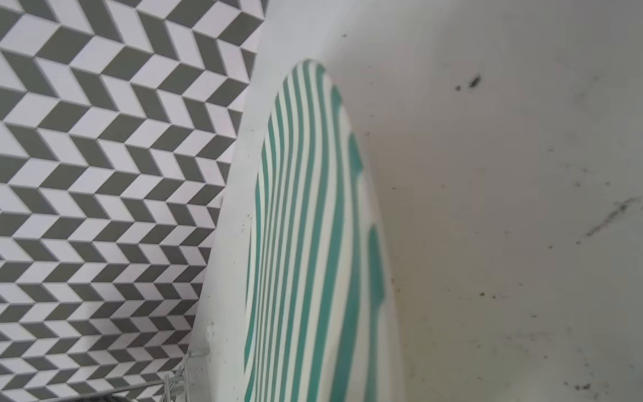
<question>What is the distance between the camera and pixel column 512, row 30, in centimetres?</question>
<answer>12.4 centimetres</answer>
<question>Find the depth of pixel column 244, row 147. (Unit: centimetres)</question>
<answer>30.5 centimetres</answer>
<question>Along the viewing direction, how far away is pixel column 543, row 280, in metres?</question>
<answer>0.107 metres</answer>
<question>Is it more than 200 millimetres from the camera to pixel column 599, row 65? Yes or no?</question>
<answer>No</answer>
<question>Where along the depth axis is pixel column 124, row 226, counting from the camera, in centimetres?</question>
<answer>34.0 centimetres</answer>
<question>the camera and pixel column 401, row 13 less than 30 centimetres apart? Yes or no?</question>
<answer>Yes</answer>
